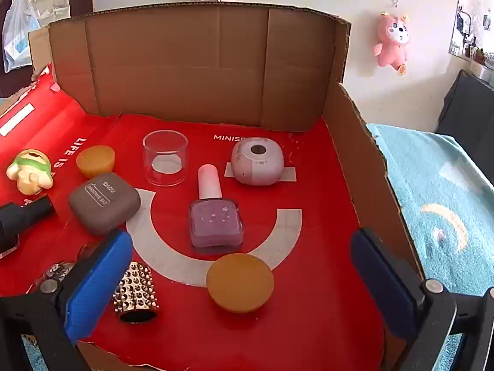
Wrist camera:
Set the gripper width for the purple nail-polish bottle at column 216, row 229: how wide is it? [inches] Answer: About 1.2 in
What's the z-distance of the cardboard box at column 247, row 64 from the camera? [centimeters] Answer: About 26.1 cm
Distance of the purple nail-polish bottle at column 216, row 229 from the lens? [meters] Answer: About 0.160 m
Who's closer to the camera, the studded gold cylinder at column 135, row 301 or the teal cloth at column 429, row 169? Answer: The studded gold cylinder
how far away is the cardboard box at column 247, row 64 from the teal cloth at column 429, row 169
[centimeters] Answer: About 25.1 cm
